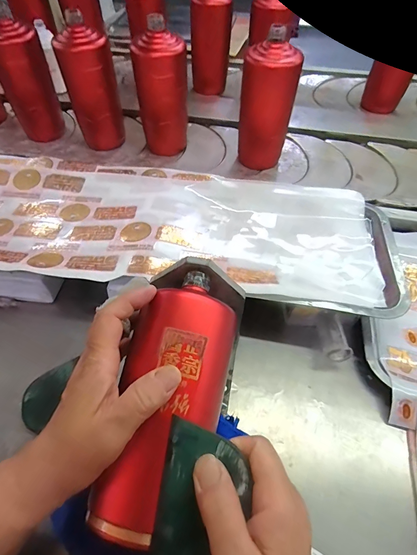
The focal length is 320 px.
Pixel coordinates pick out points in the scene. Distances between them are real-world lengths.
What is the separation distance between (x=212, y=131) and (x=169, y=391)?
0.555 metres

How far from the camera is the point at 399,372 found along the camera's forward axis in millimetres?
355

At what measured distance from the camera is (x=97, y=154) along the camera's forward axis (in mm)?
600

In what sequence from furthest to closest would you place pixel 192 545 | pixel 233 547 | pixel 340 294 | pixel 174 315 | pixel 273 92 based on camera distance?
pixel 273 92, pixel 340 294, pixel 174 315, pixel 192 545, pixel 233 547

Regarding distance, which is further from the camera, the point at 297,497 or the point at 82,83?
the point at 82,83

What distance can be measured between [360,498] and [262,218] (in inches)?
13.17

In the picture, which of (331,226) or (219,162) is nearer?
(331,226)

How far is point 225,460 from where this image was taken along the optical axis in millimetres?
205

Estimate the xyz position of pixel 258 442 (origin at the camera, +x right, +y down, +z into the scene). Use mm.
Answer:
(32, 108, 209)

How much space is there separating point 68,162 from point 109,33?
1.968 feet

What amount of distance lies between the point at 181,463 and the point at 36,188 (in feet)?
1.465

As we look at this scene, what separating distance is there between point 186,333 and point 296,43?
1.134 meters

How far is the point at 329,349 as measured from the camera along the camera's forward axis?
0.349 m

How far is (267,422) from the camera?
32.9 cm

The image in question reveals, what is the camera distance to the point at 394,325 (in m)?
0.402

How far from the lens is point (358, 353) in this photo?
382 millimetres

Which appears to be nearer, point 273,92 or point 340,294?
point 340,294

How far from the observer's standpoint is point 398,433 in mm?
328

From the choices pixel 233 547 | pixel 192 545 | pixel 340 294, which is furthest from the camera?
pixel 340 294

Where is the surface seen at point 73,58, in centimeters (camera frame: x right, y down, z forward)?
(-20.2, -32.7, 48.0)

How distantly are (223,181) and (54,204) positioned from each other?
0.252 metres

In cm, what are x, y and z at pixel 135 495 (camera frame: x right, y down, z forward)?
(-4.8, 14.4, 21.0)

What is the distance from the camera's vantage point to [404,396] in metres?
0.328
